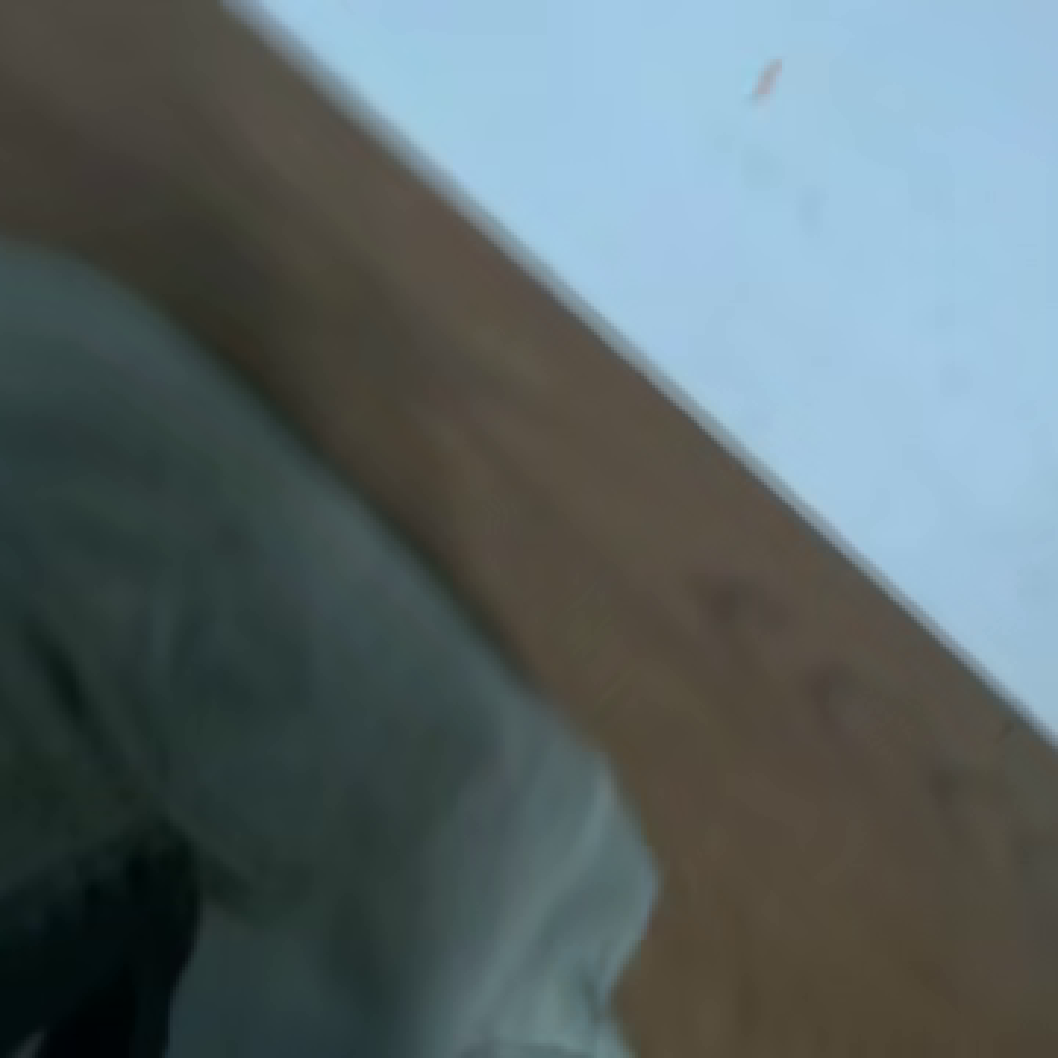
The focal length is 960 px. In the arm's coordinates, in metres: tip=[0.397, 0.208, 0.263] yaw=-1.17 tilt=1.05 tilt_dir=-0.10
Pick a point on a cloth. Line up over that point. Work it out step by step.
Cloth: at (69, 615)
Going straight down, the gripper lands at: (65, 909)
Offset right in the picture: about -0.018 m
Offset up in the picture: about 0.094 m
Picture right, in the arm's axes = (cos(yaw), sin(yaw)) = (cos(-1.17), sin(-1.17)) = (0.390, -0.921)
Picture up, in the arm's axes = (-sin(yaw), cos(yaw)) = (0.921, 0.390)
Move = offset right * picture right + offset up * picture up = -0.018 * (0.390, -0.921) + 0.094 * (0.921, 0.390) = (0.080, 0.053) m
Goal = tip + move = (0.397, 0.208) + (0.080, 0.053) = (0.477, 0.261) m
Length of the move = sqrt(0.080^2 + 0.053^2) = 0.096 m
Lined up before moving (within 0.02 m)? 0.096 >= 0.02, so no
